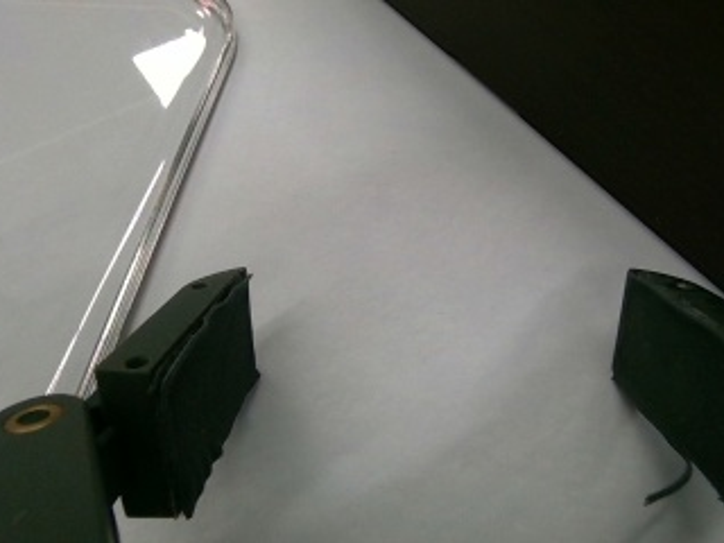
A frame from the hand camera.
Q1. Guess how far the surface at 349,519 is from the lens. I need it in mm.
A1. 91 millimeters

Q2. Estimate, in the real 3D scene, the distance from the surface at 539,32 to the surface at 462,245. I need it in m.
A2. 0.052 meters

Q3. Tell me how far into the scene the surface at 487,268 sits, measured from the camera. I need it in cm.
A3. 11.4 centimeters

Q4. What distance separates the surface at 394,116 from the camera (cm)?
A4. 13.8 centimeters

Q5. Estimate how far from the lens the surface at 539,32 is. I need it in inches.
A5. 4.4 inches

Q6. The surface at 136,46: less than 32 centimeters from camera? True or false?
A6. true

